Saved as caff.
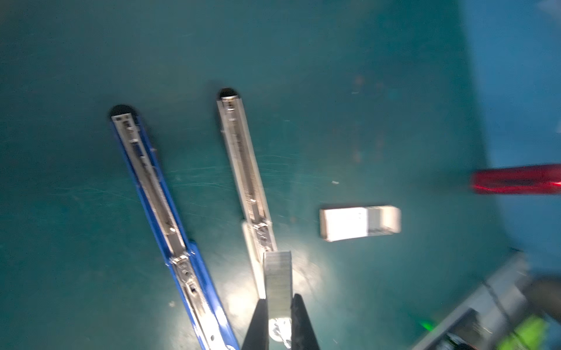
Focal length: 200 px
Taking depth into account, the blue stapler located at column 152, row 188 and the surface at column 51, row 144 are 98 mm apart.
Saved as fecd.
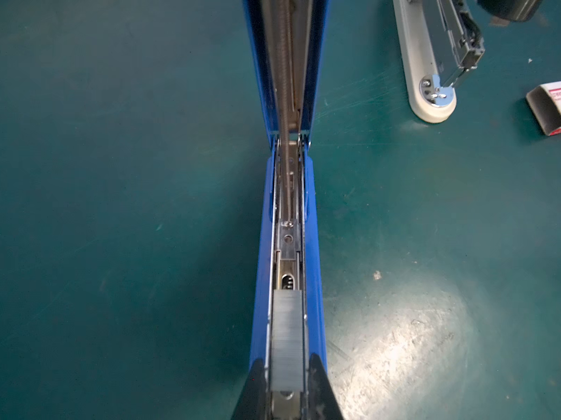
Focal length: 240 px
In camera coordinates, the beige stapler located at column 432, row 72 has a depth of 196 mm.
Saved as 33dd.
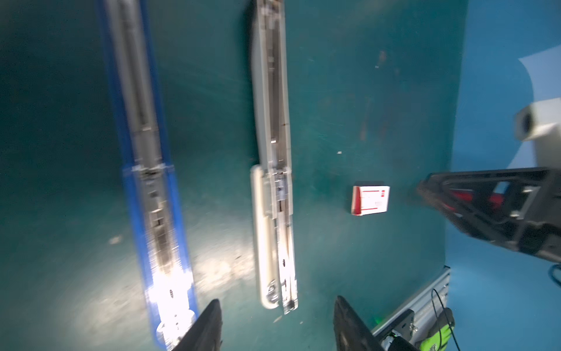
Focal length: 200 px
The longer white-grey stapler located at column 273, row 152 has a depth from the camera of 177 mm.
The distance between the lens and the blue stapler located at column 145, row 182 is 144 mm.
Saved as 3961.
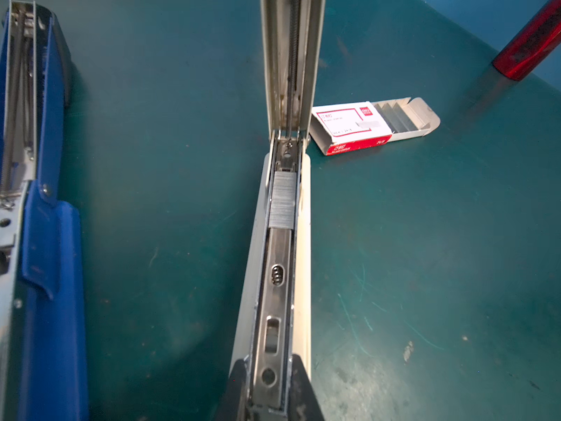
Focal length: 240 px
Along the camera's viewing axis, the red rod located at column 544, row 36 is 331 mm out.
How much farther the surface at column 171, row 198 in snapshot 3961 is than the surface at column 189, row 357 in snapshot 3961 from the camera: 37 mm.
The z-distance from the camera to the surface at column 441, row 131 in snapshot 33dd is 417 mm.
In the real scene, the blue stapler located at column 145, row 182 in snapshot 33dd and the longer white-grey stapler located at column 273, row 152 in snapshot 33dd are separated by 103 mm, point to point.
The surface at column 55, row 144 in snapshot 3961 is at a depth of 119 mm.
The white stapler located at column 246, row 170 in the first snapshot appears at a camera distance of 219 mm.
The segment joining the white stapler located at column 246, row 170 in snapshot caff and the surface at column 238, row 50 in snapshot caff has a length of 143 mm.
